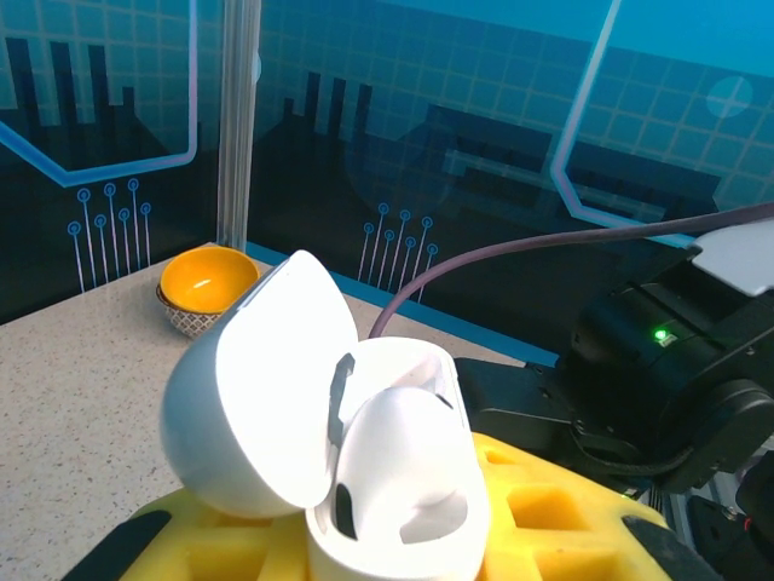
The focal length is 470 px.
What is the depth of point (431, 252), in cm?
73.4
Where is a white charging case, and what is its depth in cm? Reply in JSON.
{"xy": [248, 442], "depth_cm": 5.6}
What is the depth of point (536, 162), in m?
0.63
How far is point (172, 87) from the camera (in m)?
0.65
